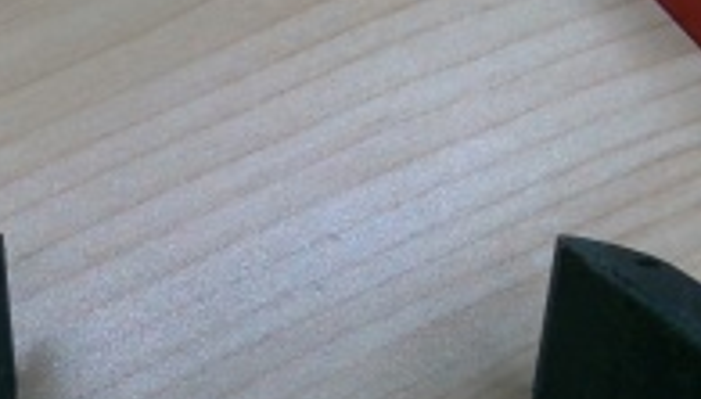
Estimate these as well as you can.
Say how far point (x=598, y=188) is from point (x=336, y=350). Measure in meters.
0.051 m

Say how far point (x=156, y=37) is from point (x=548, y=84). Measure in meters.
0.067 m

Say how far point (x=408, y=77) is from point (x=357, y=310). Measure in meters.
0.045 m

